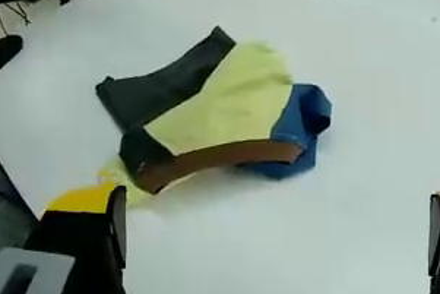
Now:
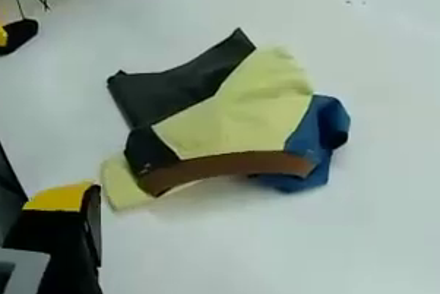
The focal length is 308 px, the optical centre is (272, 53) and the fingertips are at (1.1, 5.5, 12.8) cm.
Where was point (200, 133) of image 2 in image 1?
[190, 129]
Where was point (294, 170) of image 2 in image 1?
[282, 156]
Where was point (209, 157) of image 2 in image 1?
[200, 150]
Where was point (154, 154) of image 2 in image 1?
[148, 153]
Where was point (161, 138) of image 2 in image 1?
[153, 137]
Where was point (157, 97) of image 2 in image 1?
[145, 98]
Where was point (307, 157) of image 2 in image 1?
[293, 143]
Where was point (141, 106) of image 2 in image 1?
[130, 108]
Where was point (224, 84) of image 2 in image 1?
[208, 80]
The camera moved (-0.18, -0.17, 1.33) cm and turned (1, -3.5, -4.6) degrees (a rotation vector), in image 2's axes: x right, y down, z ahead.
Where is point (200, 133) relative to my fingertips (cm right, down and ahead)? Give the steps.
In image 1: (190, 129)
Lens distortion: small
Corrected for the turn = (190, 129) rotated by (-1, 3.5, 4.6) degrees = (204, 128)
Disparity in y = 128 − 133 = -5 px, too small to triangulate
Depth by eye ≈ 22.9 cm
Right of the camera ≈ -5.6 cm
Down from the camera ≈ 6.3 cm
Offset = (right, down, depth) − fingertips = (-5.6, 6.3, 22.9) − (1.1, 5.5, 12.8) = (-6.7, 0.8, 10.1) cm
Between the fingers? no
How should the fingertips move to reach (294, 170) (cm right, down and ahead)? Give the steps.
In image 1: (282, 156)
Lens distortion: small
Corrected for the turn = (282, 156) rotated by (-1, 3.5, 4.6) degrees = (292, 164)
Disparity in y = 164 − 170 = -6 px, too small to triangulate
Depth by eye ≈ 24.3 cm
Right of the camera ≈ 1.8 cm
Down from the camera ≈ 9.7 cm
Offset = (right, down, depth) − fingertips = (1.8, 9.7, 24.3) − (1.1, 5.5, 12.8) = (0.7, 4.2, 11.5) cm
Between the fingers? no
